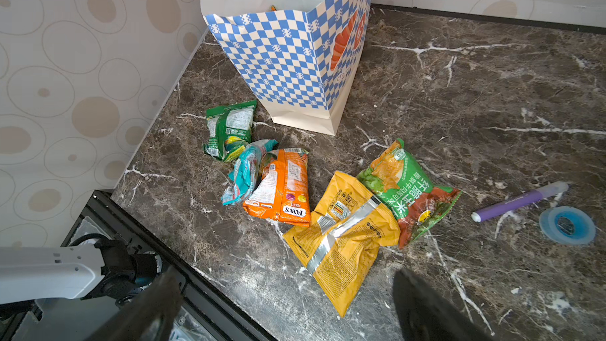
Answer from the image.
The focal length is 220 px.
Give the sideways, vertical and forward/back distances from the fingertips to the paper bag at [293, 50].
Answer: right 0 inches, up 3 inches and forward 10 inches
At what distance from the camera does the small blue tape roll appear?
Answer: 13 inches
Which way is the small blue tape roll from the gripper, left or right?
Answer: right
